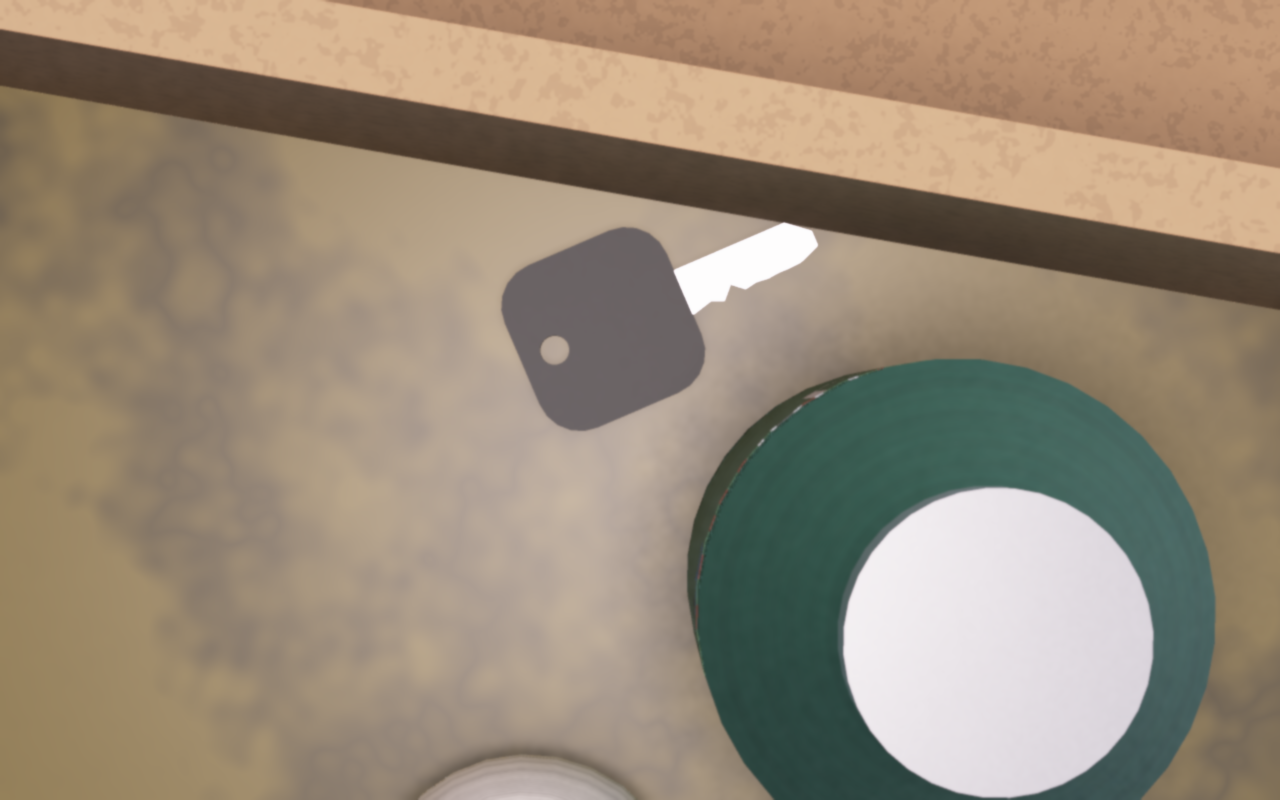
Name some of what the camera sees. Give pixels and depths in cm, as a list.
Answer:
- key (627,317): 57.7 cm

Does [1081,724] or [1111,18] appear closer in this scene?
[1081,724]

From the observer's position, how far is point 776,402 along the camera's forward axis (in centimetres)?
58.0

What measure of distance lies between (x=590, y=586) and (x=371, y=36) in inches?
5.45

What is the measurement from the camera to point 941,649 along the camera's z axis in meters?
0.407

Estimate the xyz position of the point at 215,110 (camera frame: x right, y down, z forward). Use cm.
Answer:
(-5.5, -3.8, 54.8)

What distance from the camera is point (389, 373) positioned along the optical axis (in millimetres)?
580

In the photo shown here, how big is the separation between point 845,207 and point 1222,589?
97mm

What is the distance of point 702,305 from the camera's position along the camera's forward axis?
1.896 feet

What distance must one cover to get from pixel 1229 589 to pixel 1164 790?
2.9 cm

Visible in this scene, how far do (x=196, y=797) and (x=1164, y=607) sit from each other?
184 mm

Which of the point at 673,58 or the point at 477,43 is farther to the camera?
the point at 673,58

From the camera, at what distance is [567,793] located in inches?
21.55

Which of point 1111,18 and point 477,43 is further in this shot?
point 1111,18

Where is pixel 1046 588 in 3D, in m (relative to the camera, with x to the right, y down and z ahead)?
(0.039, 0.018, 0.407)

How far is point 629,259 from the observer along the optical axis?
0.577 m

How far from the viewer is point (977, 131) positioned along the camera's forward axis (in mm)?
460

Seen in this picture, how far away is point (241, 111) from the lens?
21.24 inches
